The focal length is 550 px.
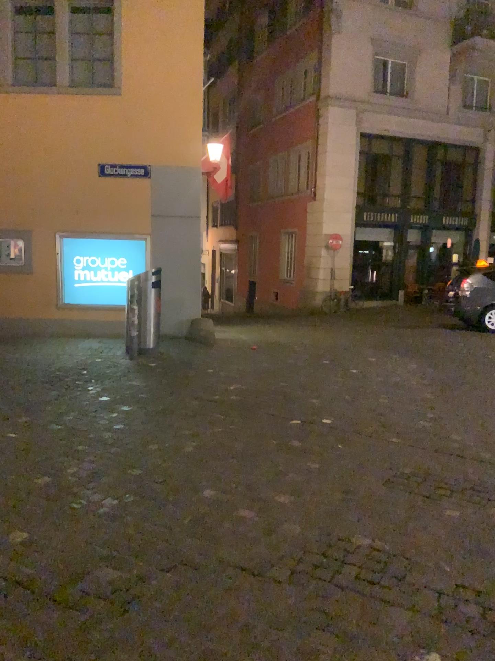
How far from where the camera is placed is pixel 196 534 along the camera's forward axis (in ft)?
9.50

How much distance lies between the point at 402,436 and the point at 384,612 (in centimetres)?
226

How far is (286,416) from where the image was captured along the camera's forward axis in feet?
16.3

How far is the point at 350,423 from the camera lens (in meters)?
4.75

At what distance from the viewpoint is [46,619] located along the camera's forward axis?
223 cm

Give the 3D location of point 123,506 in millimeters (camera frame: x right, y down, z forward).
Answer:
(-718, 1069, 3207)

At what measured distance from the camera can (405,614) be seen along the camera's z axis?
2273 millimetres

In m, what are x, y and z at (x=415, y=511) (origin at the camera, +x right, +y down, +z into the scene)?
(0.97, 1.08, 3.16)

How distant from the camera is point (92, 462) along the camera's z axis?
3852 millimetres

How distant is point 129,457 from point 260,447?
0.99 metres

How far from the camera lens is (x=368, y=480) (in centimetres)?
359

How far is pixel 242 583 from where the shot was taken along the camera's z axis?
248 centimetres

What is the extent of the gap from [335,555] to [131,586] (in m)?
0.99

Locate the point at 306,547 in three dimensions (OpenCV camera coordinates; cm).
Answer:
(31, 113, 278)

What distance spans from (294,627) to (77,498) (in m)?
1.64

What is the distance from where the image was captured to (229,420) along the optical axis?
4.84 m
